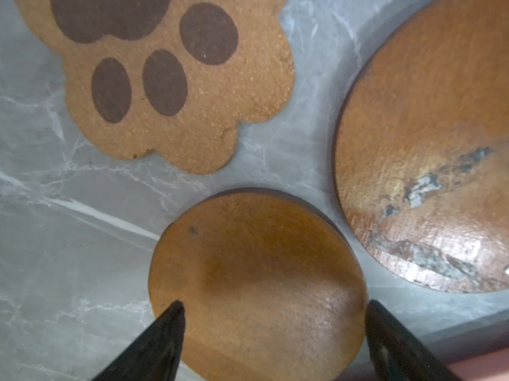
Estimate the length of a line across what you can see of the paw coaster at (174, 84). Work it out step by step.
Actual span ≈ 10.3 cm
Edges: (65, 86), (292, 86)
Apparent span = 292 − 65 = 227 px
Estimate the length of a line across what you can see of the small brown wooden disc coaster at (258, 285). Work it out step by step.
Actual span ≈ 10.8 cm
Edges: (148, 288), (366, 288)
Apparent span = 366 − 148 = 218 px
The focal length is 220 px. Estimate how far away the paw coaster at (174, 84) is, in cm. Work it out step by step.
Distance from the camera = focal length × actual span ÷ apparent span = 220 × 10.3 ÷ 227 = 10.0 cm
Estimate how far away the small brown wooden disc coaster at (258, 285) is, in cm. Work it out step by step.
Distance from the camera = focal length × actual span ÷ apparent span = 220 × 10.8 ÷ 218 = 10.9 cm
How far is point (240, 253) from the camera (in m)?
0.102
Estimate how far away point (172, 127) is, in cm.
9.7
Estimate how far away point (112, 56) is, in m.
0.094
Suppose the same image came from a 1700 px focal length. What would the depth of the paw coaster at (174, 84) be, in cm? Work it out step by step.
Distance from the camera = focal length × actual span ÷ apparent span = 1700 × 10.3 ÷ 227 = 77.1 cm
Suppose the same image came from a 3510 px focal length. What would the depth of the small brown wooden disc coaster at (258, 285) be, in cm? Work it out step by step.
Distance from the camera = focal length × actual span ÷ apparent span = 3510 × 10.8 ÷ 218 = 173.9 cm
